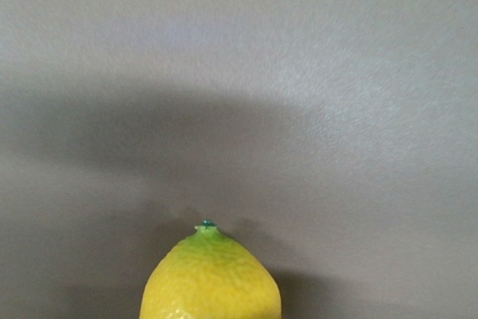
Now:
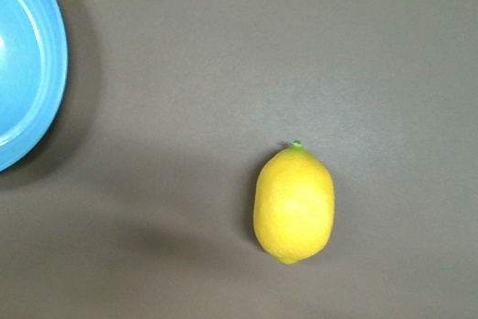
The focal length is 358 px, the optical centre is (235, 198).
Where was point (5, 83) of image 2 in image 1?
out of view
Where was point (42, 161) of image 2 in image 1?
out of view
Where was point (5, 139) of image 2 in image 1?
out of view
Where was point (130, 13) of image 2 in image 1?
out of view
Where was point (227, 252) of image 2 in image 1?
out of view
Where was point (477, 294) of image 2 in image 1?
out of view
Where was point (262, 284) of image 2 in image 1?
out of view
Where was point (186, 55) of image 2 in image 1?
out of view
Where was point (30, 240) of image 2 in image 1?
out of view
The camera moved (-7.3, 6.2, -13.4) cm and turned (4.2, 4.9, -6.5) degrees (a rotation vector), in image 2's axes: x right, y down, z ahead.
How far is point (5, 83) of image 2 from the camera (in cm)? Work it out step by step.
In image 1: out of view, so can't triangulate
Depth ≈ 27.7 cm
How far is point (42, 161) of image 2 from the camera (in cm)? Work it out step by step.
In image 1: out of view, so can't triangulate
Depth ≈ 29.5 cm
